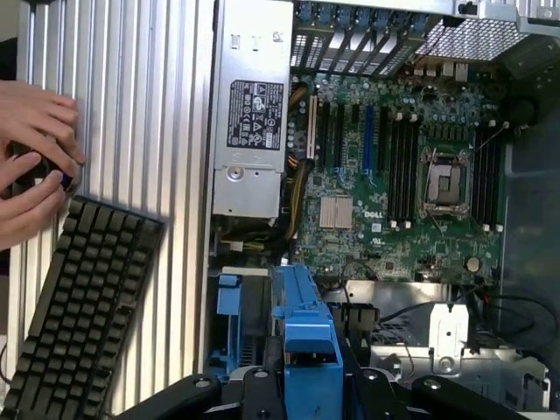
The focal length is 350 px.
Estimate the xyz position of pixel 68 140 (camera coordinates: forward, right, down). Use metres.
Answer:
(0.447, -0.276, -0.097)

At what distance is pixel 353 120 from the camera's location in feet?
1.57

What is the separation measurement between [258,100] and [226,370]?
0.921ft

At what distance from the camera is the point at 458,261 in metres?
0.50

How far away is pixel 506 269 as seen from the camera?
0.49m

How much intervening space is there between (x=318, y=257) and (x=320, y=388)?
383 mm

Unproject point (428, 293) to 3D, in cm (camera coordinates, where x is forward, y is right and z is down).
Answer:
(50.1, 21.8, 11.6)

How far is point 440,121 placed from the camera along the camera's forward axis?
0.49m

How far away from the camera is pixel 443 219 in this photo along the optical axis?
0.49 metres

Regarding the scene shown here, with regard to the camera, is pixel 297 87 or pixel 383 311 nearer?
pixel 297 87

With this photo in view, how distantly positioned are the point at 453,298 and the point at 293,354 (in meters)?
0.48

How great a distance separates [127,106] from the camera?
0.48 meters

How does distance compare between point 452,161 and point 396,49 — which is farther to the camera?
point 452,161

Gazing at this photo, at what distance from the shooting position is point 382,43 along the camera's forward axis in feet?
1.29

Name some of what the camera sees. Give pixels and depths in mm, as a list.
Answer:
- black keyboard (74, 306): 451 mm

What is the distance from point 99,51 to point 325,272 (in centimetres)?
44.7

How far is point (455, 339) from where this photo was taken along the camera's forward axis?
1.344 ft
